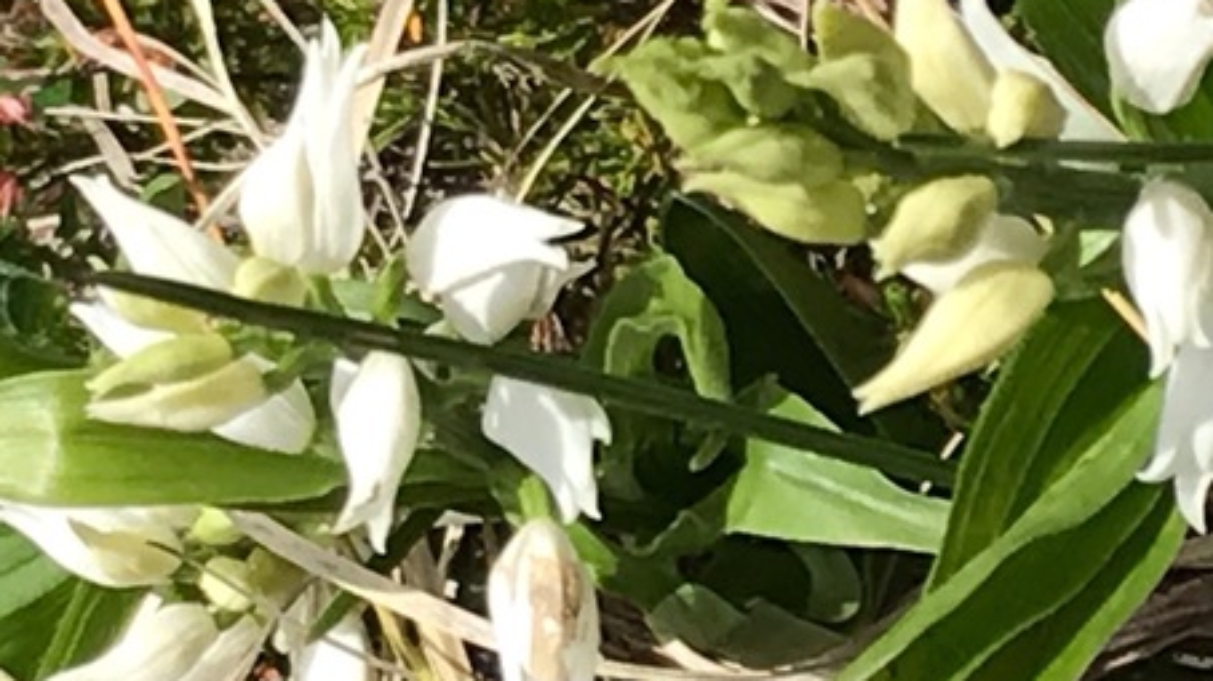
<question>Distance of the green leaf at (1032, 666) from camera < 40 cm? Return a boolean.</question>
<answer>True</answer>
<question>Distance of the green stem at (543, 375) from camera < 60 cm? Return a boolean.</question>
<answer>True</answer>
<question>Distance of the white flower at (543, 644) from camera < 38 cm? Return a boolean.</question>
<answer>True</answer>
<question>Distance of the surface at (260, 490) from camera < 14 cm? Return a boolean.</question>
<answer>False</answer>
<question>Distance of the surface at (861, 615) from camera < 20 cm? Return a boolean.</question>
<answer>False</answer>
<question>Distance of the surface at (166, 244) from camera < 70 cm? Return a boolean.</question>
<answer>True</answer>
